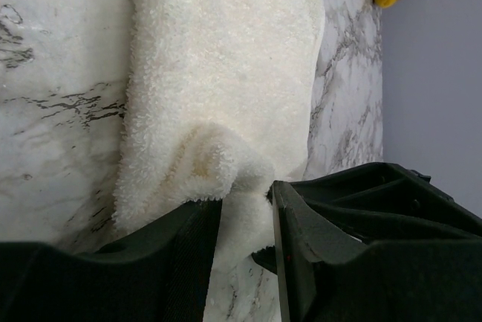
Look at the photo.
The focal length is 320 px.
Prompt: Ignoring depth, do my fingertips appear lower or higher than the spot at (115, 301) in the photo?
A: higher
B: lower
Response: A

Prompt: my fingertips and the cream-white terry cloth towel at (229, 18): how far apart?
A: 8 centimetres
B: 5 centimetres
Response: A

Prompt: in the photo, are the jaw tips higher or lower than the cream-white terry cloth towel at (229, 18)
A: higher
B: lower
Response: B

